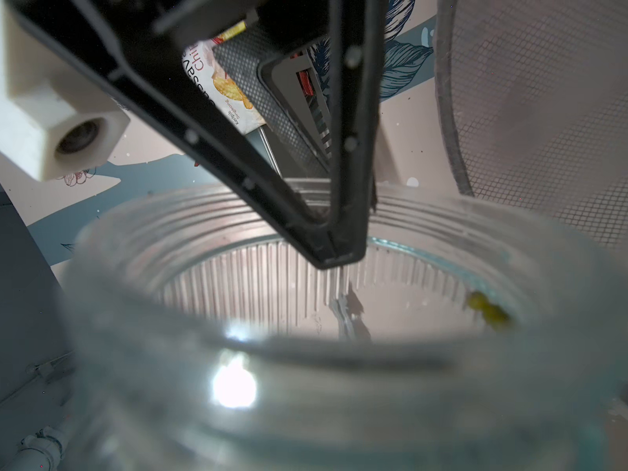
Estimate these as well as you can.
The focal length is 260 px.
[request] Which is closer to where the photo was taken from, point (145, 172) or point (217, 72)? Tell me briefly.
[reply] Point (217, 72).
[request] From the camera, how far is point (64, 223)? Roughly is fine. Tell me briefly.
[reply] That's 53 centimeters.
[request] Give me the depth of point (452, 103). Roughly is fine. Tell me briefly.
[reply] The camera is 19 centimeters from point (452, 103).
